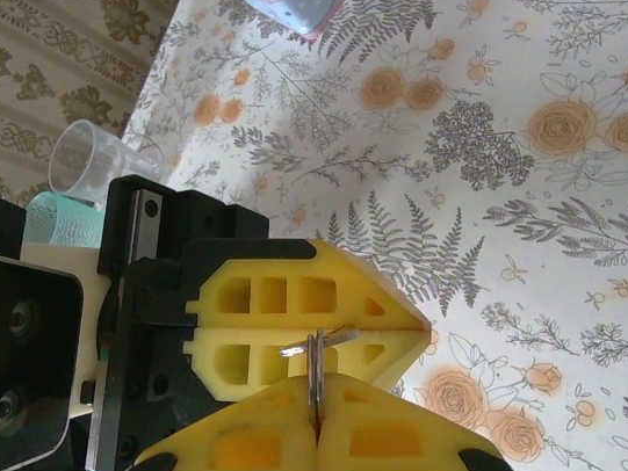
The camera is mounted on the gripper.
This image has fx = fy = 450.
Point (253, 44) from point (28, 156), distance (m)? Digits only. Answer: 0.343
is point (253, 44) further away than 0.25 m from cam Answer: Yes.
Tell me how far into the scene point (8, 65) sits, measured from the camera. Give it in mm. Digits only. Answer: 543
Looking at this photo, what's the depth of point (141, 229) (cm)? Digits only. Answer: 15.2
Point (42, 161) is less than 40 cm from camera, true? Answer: No.
